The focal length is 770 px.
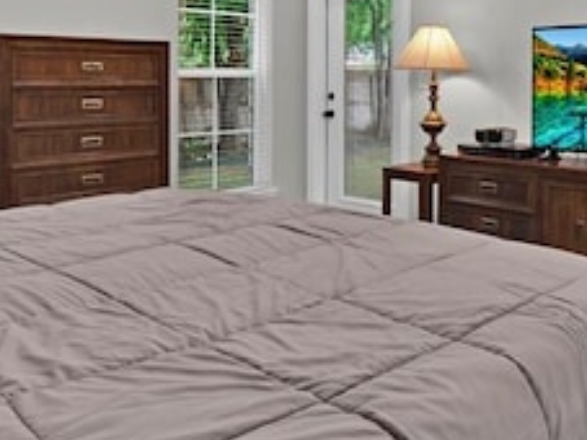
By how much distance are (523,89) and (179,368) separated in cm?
347

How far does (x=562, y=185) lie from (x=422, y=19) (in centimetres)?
169

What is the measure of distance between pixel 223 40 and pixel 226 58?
0.40 feet

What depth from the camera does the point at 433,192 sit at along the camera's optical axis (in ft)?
15.2

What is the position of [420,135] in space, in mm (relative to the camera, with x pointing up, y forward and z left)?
(547, 4871, -827)

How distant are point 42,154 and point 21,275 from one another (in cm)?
224

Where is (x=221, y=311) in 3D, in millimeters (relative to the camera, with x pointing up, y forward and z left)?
(-171, 1521, 130)

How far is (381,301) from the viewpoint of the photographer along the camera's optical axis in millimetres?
1555

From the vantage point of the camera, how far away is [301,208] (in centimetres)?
249

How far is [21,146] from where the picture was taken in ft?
12.7

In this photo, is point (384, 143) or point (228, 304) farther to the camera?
point (384, 143)

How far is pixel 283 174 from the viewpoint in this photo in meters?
5.58

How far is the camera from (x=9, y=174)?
384cm

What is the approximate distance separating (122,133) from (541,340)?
3190mm

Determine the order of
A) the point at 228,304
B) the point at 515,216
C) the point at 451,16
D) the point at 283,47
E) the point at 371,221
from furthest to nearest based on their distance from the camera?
the point at 283,47, the point at 451,16, the point at 515,216, the point at 371,221, the point at 228,304

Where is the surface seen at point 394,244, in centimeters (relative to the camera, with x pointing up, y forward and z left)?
(-6, 202, -27)

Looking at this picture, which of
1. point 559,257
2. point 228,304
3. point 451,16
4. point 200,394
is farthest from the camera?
point 451,16

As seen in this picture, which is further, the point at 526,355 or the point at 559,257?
the point at 559,257

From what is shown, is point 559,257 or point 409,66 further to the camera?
point 409,66

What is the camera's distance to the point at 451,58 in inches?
169

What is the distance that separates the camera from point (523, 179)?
3.72m

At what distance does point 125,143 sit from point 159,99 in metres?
0.31

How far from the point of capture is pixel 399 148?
198 inches
